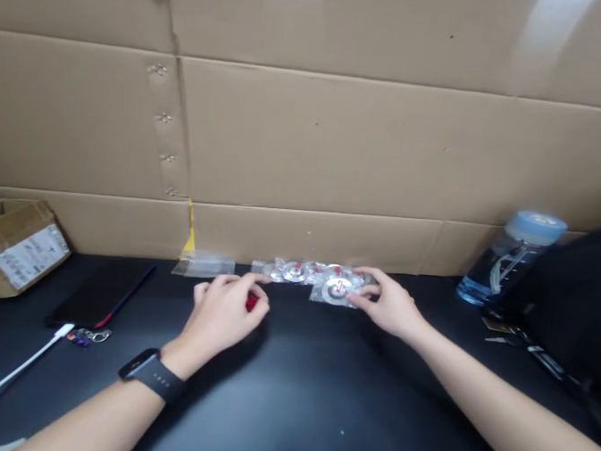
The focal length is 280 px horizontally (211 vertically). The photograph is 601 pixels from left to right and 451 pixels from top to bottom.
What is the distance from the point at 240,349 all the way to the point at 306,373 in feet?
0.329

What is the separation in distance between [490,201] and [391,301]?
12.16 inches

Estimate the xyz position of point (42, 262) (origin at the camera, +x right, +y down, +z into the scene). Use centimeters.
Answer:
(-42.2, 7.8, 47.2)

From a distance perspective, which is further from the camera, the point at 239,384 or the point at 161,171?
the point at 161,171

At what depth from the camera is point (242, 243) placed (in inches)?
21.79

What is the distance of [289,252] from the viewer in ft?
1.866

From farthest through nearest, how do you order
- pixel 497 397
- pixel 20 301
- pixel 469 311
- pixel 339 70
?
pixel 469 311 > pixel 20 301 > pixel 339 70 > pixel 497 397

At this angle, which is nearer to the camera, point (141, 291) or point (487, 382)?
point (487, 382)

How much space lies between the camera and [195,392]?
35.0 cm

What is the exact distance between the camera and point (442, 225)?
531mm

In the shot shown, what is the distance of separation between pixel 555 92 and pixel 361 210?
353mm

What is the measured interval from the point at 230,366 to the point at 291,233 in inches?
11.18

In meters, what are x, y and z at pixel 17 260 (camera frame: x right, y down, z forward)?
(-0.424, 0.068, 0.433)

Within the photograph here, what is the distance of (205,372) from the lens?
367mm

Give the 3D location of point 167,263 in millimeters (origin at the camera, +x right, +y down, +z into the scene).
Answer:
(-252, 95, 543)

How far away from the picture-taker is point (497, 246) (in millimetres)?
492

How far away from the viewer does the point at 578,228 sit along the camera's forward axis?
55.0cm

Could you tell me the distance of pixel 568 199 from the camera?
19.55 inches

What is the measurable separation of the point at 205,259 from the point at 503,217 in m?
0.584

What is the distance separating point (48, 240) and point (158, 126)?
32.7cm

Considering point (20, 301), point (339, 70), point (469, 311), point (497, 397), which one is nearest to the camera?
point (497, 397)

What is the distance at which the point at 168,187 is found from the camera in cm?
45.8

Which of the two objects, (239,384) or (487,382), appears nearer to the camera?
(487,382)
